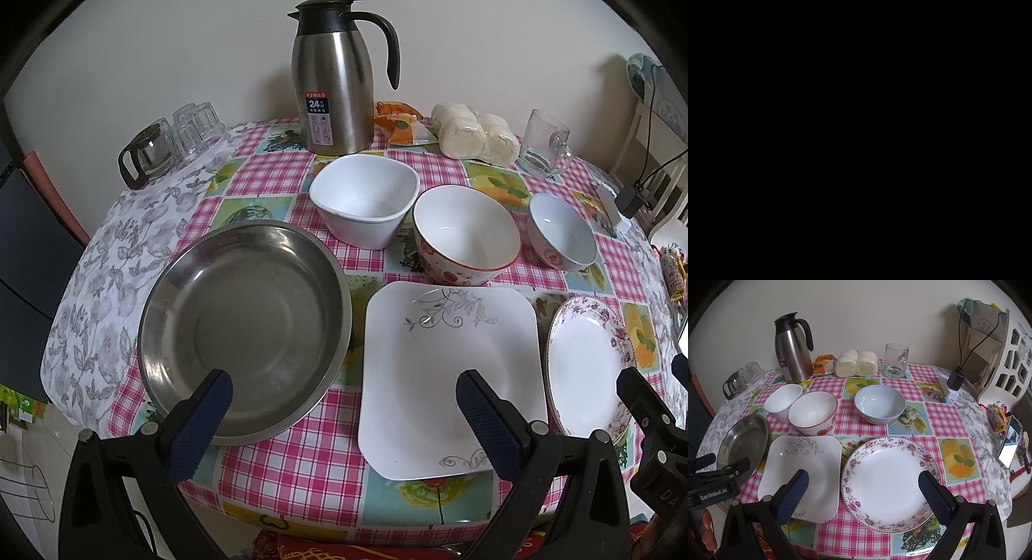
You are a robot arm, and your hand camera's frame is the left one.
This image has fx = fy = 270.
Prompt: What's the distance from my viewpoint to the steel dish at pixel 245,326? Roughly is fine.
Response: 257mm

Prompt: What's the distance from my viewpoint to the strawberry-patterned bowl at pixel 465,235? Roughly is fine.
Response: 284mm

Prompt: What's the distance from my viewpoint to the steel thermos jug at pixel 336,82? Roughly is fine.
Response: 283mm

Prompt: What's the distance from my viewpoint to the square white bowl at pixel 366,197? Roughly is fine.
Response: 318mm

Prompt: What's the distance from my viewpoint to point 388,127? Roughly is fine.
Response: 381mm

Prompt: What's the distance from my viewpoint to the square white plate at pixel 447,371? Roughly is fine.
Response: 216mm

